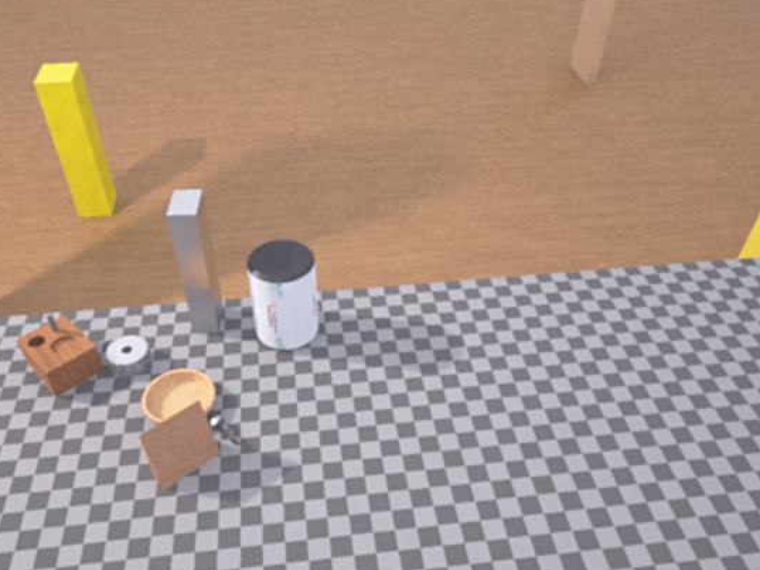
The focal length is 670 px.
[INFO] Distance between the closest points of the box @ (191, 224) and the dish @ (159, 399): 7 cm
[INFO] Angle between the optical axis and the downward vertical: 49 deg
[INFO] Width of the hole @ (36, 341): 2 cm
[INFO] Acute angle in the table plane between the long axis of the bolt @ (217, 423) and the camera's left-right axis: 43 deg
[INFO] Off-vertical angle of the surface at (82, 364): 1 deg
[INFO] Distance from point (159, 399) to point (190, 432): 9 cm
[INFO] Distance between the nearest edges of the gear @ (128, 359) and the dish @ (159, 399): 3 cm
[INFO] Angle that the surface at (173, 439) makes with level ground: 73 deg
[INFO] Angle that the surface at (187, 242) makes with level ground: 90 deg
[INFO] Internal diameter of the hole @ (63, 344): 3 cm
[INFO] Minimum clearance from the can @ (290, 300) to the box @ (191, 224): 4 cm
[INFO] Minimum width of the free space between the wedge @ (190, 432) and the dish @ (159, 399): 2 cm
